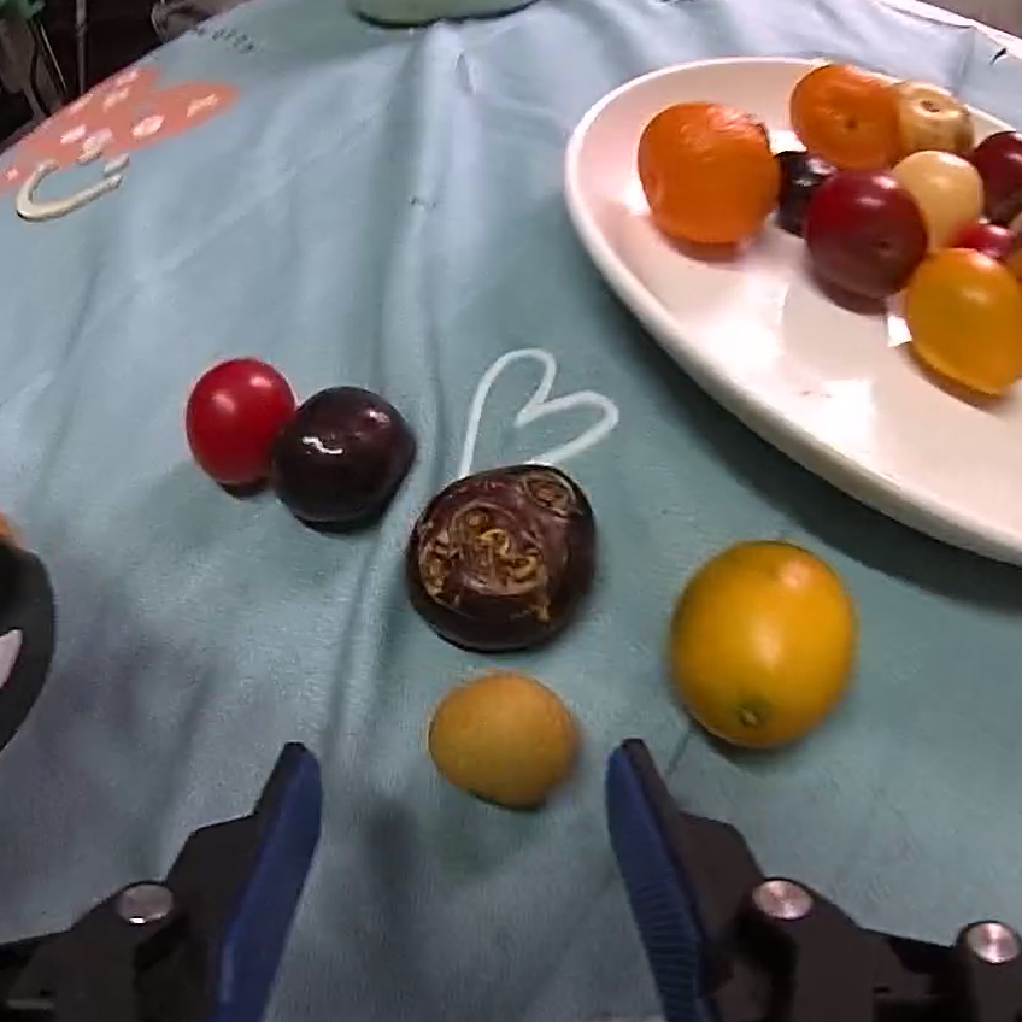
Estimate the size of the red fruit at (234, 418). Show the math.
Actual size ≈ 3.2 cm
Edges: (210, 475), (260, 361)
Size in the image = √((260 − 210)² + (475 − 361)²) = 124 px
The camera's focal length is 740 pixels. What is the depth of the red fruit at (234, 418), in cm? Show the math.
Distance = focal length × actual size ÷ size in the image = 740 × 3.2 ÷ 124 = 19.1 cm
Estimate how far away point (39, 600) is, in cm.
17.7
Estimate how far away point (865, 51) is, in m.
0.308
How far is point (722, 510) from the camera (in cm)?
16.8
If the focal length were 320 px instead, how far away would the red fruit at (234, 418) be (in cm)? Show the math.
Distance = focal length × actual size ÷ size in the image = 320 × 3.2 ÷ 124 = 8.3 cm
